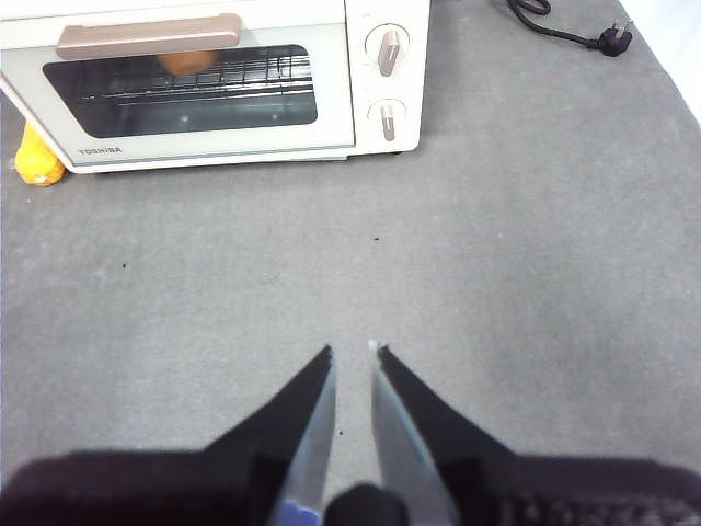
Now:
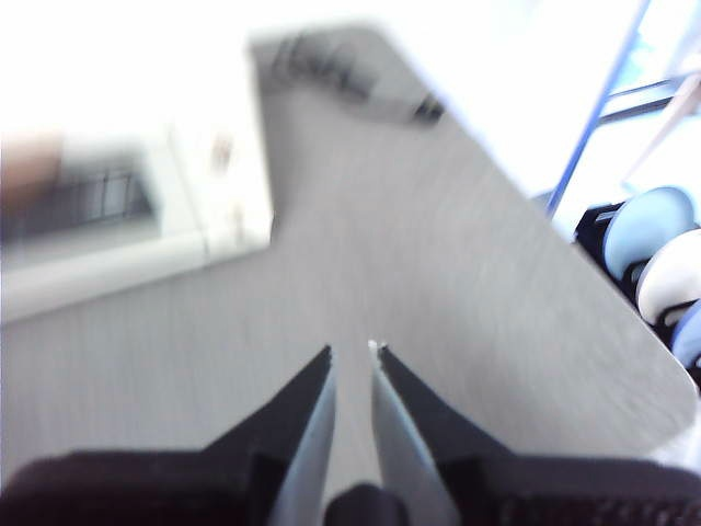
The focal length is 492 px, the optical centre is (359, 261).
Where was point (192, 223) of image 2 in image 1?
[346, 118]
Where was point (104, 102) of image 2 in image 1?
out of view
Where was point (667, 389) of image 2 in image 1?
out of view
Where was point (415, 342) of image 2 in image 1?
[548, 284]
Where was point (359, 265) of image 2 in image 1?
[503, 193]
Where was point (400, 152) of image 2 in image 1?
[574, 77]
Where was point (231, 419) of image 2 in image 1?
[351, 314]
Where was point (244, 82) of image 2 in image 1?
out of view
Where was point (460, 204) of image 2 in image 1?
[633, 146]
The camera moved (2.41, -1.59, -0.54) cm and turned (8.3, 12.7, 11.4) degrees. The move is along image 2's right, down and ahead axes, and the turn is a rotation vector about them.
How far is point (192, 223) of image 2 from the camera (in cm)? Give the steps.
In image 1: (346, 118)
Lens distortion: small
With the camera's turn undone = (346, 118) rotated by (-8.3, -12.7, -11.4) degrees = (215, 205)
Parallax in x = 215 − 192 = 23 px
Pixels from centre = 215 − 359 = -144 px
Depth = (focal length × move right − pixels from centre × move ahead) / parallax = (492 × 2.41 − (-144) × (-0.54)) / 23 = (1185.72 − 77.76) / 23 = 1107.96 / 23 = 48.2 cm
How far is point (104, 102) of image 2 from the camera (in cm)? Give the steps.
In image 1: out of view, so can't triangulate
Depth by eye ≈ 37.1 cm
